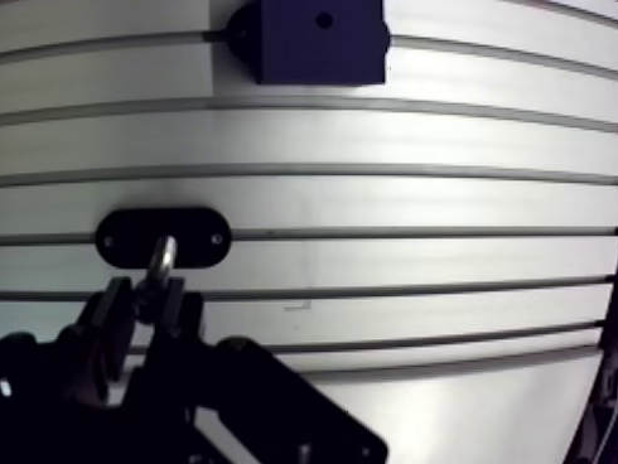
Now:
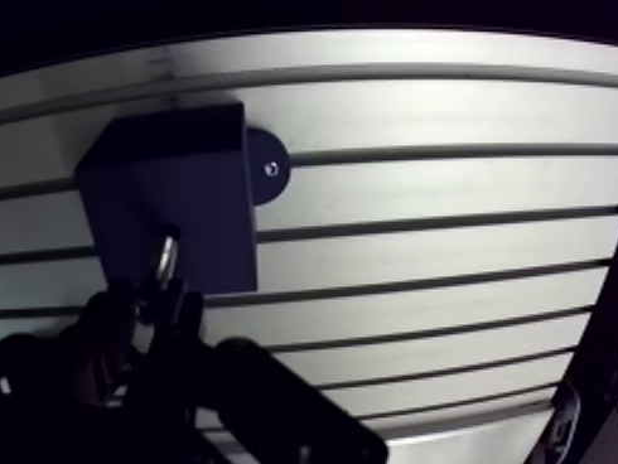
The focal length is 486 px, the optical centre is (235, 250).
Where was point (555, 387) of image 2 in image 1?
[599, 330]
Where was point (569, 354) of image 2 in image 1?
[608, 289]
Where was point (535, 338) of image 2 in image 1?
[580, 256]
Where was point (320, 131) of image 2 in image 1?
[409, 20]
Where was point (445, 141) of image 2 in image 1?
[495, 43]
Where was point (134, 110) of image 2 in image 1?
out of view
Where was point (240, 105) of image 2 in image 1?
out of view
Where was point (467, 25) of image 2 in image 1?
out of view
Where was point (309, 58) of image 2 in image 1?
out of view
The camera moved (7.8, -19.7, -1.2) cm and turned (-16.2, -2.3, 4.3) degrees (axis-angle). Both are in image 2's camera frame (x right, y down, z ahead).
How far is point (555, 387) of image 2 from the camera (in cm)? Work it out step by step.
Match in image 1: (599, 330)
Lens distortion: too large to triangulate
Estimated depth ≈ 39.7 cm
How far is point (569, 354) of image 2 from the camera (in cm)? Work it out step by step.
Match in image 1: (608, 289)
Lens distortion: too large to triangulate
Estimated depth ≈ 37.0 cm
